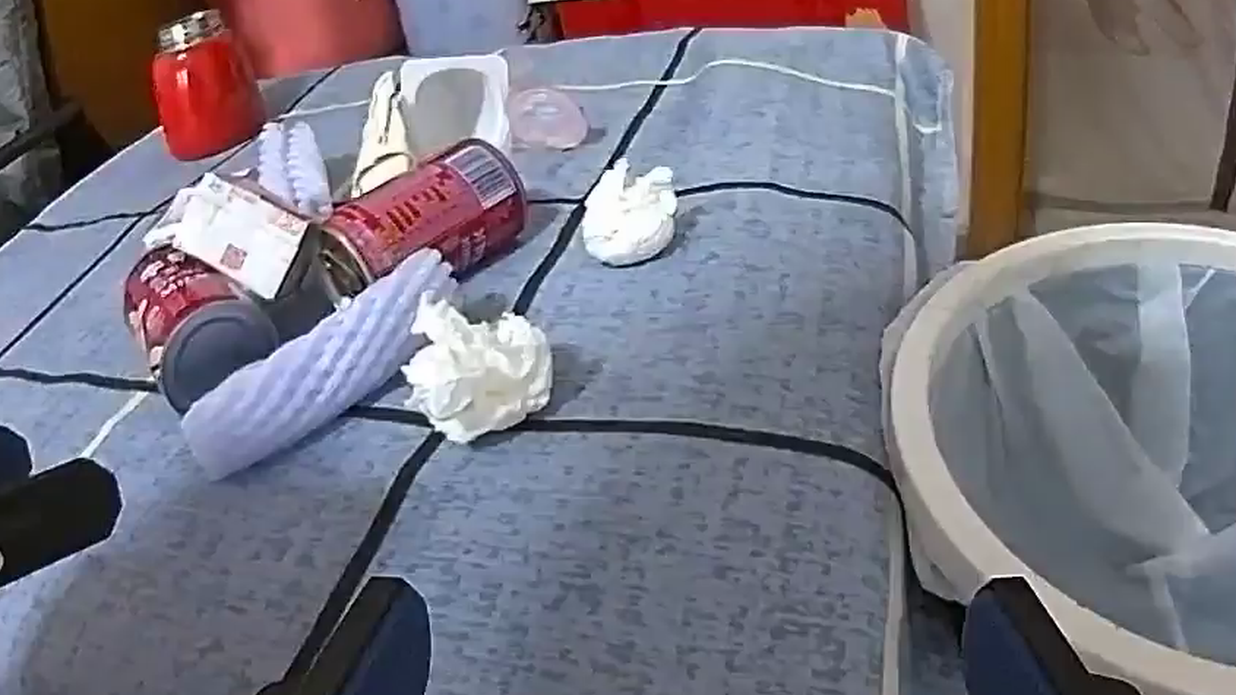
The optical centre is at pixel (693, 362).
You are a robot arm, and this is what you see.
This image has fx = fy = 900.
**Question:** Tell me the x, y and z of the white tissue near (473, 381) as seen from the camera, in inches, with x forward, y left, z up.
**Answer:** (10.8, 2.6, -0.2)

